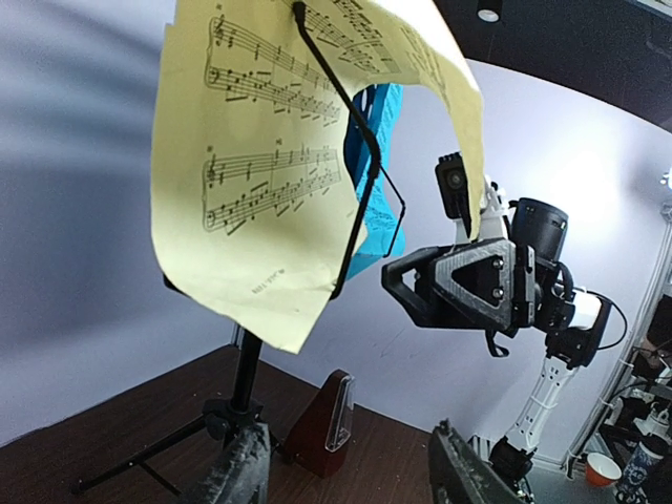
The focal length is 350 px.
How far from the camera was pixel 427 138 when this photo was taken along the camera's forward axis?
81.1 centimetres

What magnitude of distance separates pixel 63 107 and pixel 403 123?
729 mm

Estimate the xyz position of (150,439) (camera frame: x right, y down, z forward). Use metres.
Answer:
(-0.348, 0.315, 0.510)

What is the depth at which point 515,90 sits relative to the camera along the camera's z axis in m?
0.724

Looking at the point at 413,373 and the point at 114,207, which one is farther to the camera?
the point at 413,373

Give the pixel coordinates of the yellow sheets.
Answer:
[252, 179]

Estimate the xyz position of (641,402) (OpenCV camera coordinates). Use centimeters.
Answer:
(128.8, 61.2, 108.5)

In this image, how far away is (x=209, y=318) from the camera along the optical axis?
853mm

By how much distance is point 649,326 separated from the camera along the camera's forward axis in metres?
0.634

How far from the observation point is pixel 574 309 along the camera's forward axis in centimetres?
33.7

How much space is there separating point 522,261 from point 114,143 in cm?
57.5

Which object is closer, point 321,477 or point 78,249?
point 78,249

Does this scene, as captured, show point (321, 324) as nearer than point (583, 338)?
No

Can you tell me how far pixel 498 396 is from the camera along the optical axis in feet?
2.641

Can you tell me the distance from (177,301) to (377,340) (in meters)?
0.500

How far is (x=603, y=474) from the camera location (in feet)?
2.017

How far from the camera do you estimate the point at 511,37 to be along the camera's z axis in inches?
29.02

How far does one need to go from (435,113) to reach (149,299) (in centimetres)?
77.4
